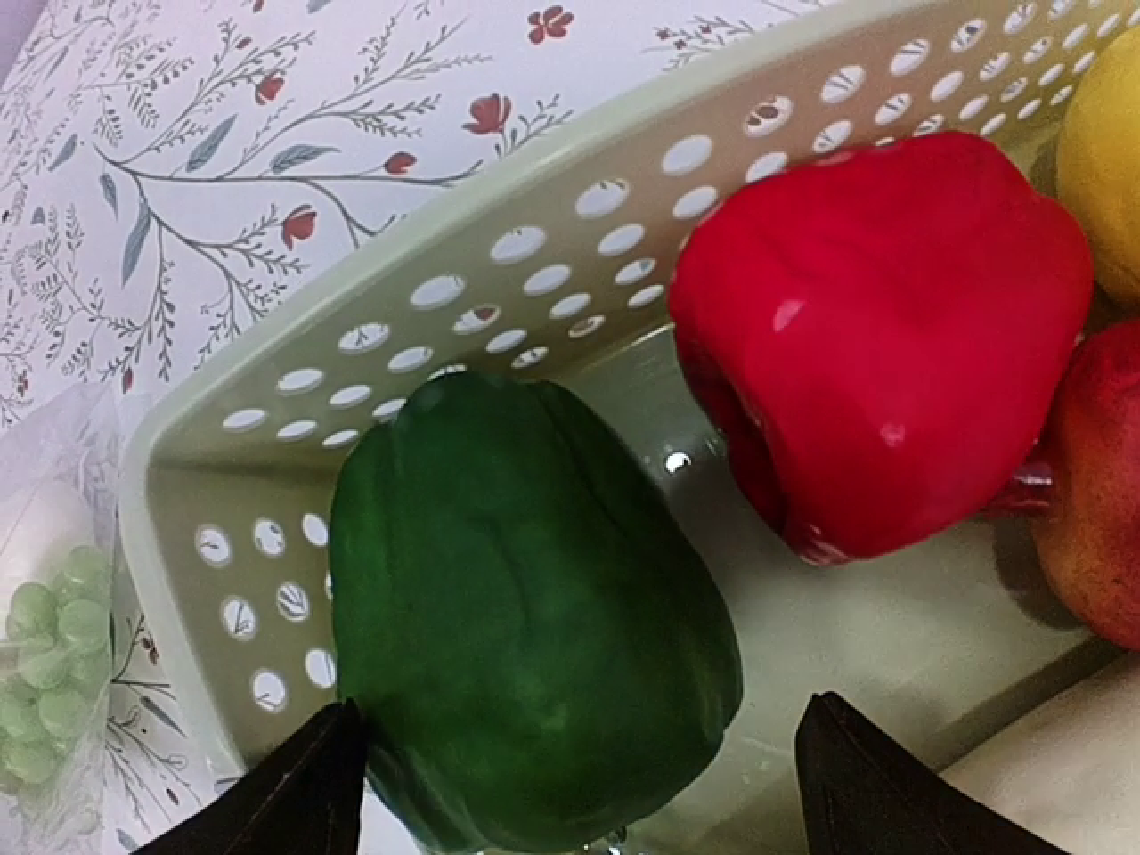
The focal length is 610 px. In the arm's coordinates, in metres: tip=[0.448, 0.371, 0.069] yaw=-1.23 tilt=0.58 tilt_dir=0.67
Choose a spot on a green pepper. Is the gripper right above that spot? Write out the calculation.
Green pepper: at (540, 658)
Going straight down, the gripper lands at: (581, 735)
Offset right in the picture ≈ -0.003 m
Offset up in the picture ≈ 0.017 m
Picture right, in the arm's axes = (cos(yaw), sin(yaw)) = (cos(-1.23), sin(-1.23)) = (0.334, -0.942)
Picture up, in the arm's axes = (-sin(yaw), cos(yaw)) = (0.942, 0.334)
Move = offset right × picture right + offset up × picture up = -0.003 × (0.334, -0.942) + 0.017 × (0.942, 0.334) = (0.015, 0.009) m
Goal = tip + move = (0.448, 0.371) + (0.015, 0.009) = (0.463, 0.380) m
Length of the move = √(0.015² + 0.009²) = 0.017 m
Lined up (within 0.02 m)? 0.017 < 0.02, so yes
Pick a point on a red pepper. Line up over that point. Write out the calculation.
Red pepper: at (880, 303)
Going straight down, the gripper lands at: (581, 735)
Offset right in the picture ≈ 0.048 m
Offset up in the picture ≈ 0.067 m
Picture right, in the arm's axes = (cos(yaw), sin(yaw)) = (cos(-1.23), sin(-1.23)) = (0.334, -0.942)
Picture up, in the arm's axes = (-sin(yaw), cos(yaw)) = (0.942, 0.334)
Move = offset right × picture right + offset up × picture up = 0.048 × (0.334, -0.942) + 0.067 × (0.942, 0.334) = (0.079, -0.023) m
Goal = tip + move = (0.448, 0.371) + (0.079, -0.023) = (0.527, 0.348) m
Length of the move = √(0.079² + (-0.023)²) = 0.082 m
Lined up to begin with (within 0.02 m)? 0.082 ≥ 0.02, so no
